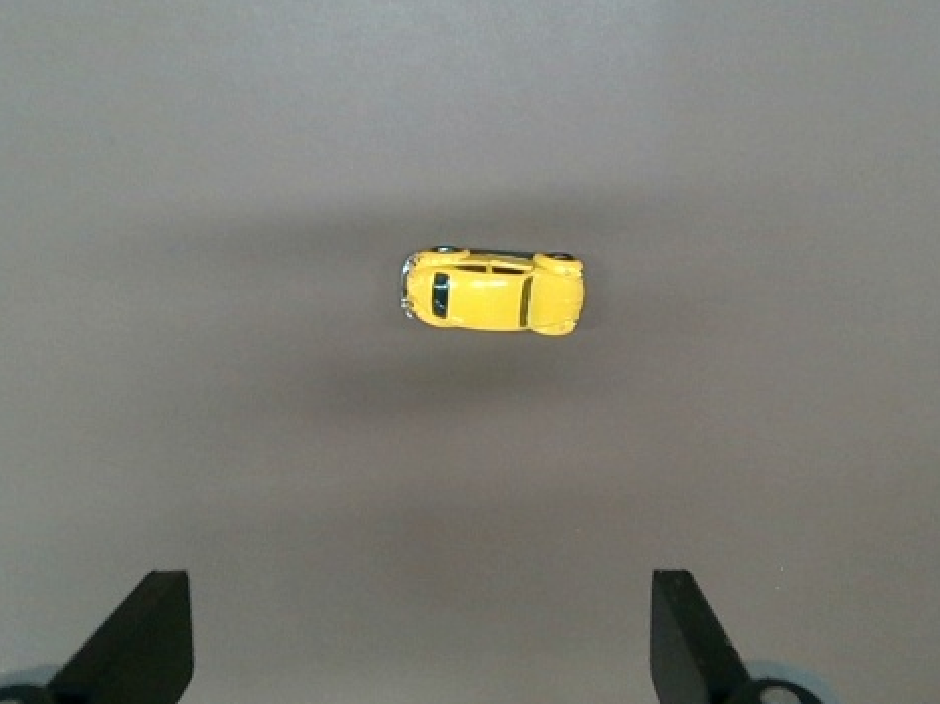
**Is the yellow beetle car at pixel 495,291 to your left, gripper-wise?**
no

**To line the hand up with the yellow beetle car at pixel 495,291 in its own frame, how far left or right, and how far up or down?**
right 2.3 centimeters, up 3.7 centimeters

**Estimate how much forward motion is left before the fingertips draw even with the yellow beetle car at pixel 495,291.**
28.8 centimeters

